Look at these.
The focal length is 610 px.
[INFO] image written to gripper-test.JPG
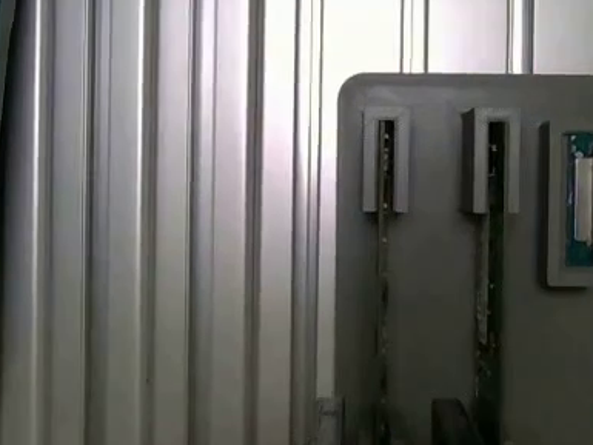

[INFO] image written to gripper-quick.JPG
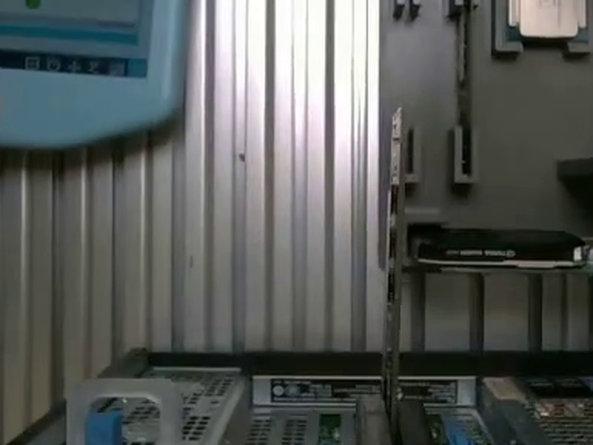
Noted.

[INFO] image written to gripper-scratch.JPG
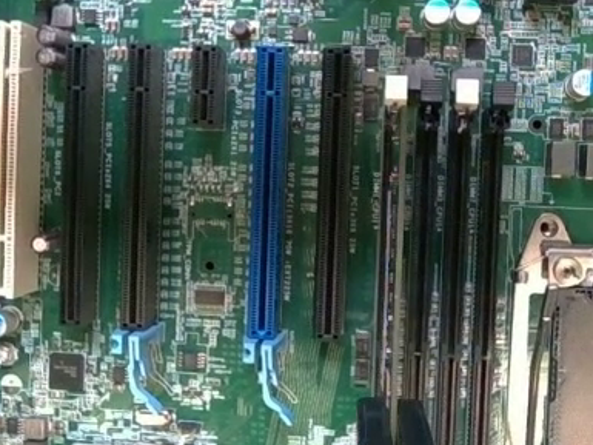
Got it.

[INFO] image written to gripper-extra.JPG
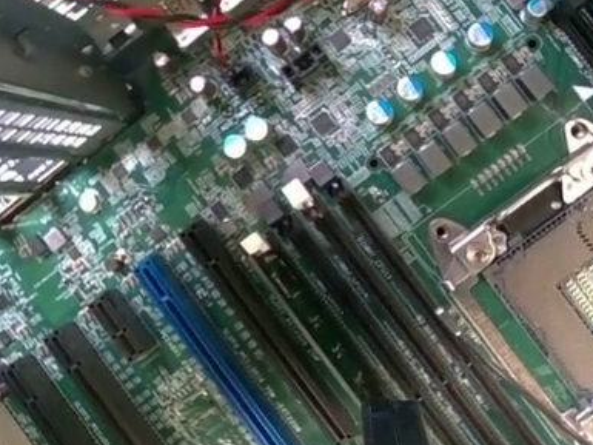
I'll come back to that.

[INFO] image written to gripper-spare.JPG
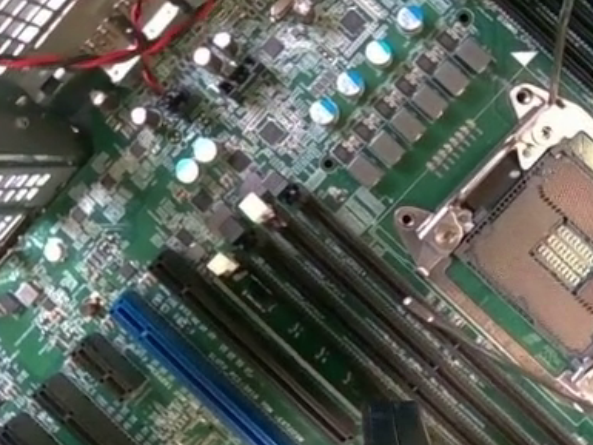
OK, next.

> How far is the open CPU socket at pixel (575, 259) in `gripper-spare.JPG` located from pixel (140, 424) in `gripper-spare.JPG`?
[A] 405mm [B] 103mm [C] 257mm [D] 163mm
D
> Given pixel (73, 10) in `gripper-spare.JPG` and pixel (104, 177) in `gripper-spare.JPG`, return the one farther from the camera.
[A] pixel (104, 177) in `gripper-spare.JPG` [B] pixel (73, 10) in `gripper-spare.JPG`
A
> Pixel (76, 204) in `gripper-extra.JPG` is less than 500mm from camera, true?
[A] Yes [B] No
A
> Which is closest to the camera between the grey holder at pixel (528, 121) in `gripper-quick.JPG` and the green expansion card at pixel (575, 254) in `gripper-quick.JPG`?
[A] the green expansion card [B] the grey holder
A
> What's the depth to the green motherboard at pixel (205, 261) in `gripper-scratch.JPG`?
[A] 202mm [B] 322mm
A
